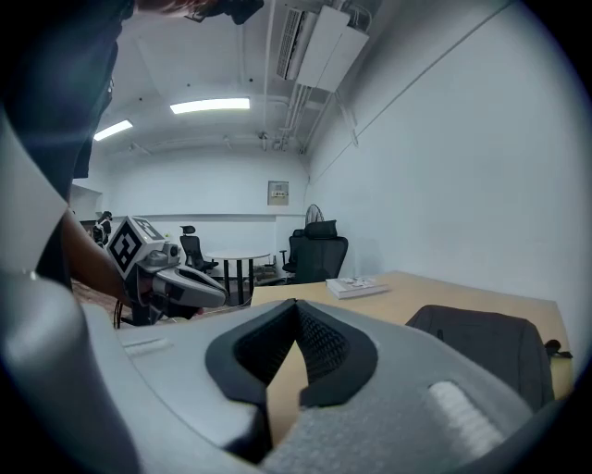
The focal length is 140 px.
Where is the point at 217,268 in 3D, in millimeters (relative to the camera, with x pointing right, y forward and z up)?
(-1558, 2530, -741)

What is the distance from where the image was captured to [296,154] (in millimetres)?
2904

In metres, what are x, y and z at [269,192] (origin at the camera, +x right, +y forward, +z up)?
(-0.544, 2.787, 0.792)

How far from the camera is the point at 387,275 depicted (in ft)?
2.613

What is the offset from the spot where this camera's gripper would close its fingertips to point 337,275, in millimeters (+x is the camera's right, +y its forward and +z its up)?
(316, 903, -284)

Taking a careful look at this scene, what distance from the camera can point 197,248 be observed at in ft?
6.685

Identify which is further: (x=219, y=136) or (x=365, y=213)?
(x=219, y=136)

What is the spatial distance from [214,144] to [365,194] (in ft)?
10.145

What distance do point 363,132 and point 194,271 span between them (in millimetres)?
1705

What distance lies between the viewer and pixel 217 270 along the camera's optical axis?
2.528 m

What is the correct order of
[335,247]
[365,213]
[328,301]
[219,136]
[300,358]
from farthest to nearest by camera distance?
[219,136] > [365,213] > [335,247] > [328,301] > [300,358]

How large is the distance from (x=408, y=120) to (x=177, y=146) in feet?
12.852

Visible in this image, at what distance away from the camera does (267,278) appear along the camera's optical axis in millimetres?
2563

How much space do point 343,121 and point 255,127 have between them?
5.456 ft

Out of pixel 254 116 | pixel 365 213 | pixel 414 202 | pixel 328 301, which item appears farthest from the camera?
pixel 254 116

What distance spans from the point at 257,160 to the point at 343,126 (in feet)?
6.172

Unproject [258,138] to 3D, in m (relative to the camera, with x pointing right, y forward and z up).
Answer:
(-0.735, 2.402, 1.801)

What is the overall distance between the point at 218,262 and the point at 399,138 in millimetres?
3167

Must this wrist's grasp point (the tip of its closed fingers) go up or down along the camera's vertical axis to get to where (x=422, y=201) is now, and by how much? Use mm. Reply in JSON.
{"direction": "up", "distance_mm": 240}

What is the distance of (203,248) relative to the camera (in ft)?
8.339

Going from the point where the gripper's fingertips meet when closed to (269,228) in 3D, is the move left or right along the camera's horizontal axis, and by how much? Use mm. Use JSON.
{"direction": "left", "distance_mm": 534}

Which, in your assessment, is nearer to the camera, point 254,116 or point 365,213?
point 365,213

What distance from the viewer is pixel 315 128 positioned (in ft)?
7.132

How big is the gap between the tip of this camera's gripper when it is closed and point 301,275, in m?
1.171

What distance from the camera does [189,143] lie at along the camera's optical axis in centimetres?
226.4

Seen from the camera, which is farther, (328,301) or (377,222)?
(377,222)

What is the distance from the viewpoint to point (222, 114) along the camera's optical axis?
182.4cm
